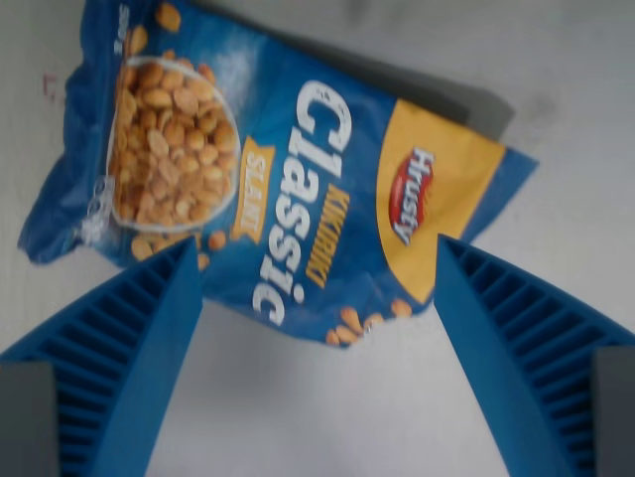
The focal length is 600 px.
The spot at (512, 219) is 0 mm above the table.
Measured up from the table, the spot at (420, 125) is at 26 mm.
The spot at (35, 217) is 35 mm above the table.
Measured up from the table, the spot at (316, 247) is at 20 mm.
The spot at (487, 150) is 34 mm above the table.
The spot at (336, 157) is 20 mm above the table.
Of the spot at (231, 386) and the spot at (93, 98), the spot at (93, 98) is higher.
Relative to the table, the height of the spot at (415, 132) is 25 mm.
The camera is 309 mm above the table.
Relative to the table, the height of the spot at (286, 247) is 16 mm.
